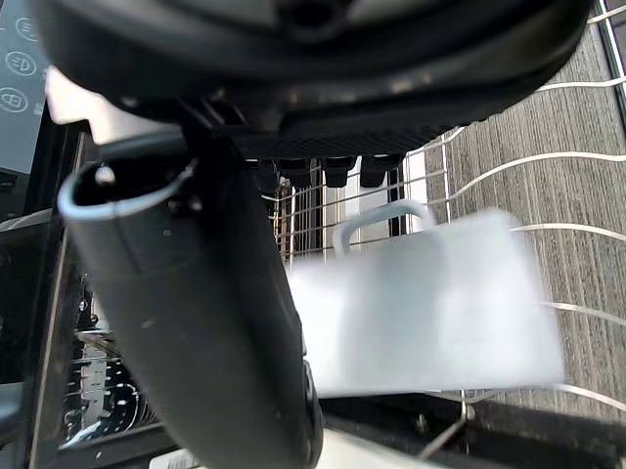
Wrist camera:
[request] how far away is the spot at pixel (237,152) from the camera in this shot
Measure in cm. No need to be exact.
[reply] 7
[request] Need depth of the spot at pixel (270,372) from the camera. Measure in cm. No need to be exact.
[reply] 6
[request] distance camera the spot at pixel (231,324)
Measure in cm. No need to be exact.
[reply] 6
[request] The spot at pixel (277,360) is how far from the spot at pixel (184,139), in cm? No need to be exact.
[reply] 5
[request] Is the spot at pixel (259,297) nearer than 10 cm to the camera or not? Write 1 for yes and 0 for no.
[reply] 1
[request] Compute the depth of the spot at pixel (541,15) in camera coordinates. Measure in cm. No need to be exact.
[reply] 4
